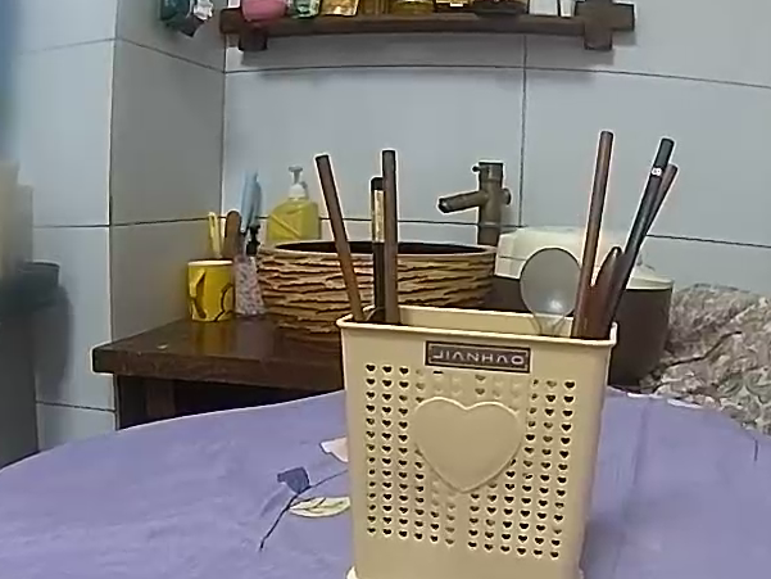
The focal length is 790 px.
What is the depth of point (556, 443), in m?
0.389
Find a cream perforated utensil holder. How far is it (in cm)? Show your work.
Pixel: (474, 415)
Edge pixels: (348, 441), (593, 472)
Apparent span = sqrt((593 - 348)^2 + (472 - 441)^2) = 247 px
True span: about 13.0 cm
Distance = focal length * true span / apparent span = 790 * 13.0 / 247 = 41.6 cm
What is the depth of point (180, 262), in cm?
138.9
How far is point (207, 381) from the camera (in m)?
1.099
